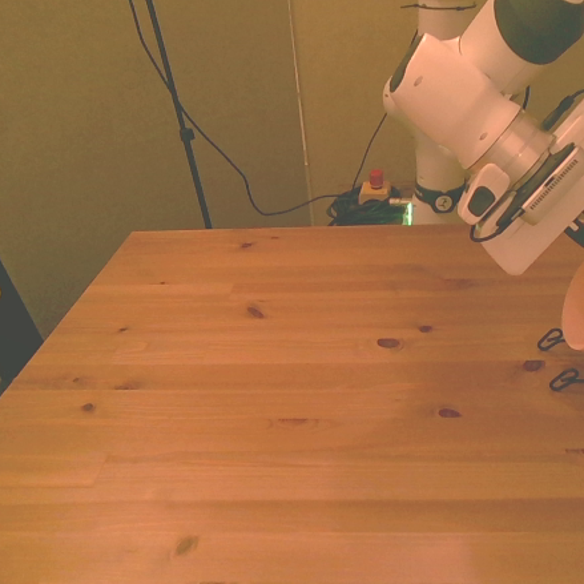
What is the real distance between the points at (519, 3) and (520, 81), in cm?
8.5
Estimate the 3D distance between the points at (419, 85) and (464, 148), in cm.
8.0
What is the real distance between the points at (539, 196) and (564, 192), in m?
0.026
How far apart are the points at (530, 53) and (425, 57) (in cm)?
10.6
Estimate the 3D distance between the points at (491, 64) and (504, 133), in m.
0.083
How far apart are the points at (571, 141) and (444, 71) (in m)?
0.152
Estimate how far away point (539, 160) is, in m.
0.554
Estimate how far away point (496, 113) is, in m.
0.540
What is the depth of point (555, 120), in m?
0.562
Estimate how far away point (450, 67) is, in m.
0.535
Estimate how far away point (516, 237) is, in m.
0.584
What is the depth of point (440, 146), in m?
0.575
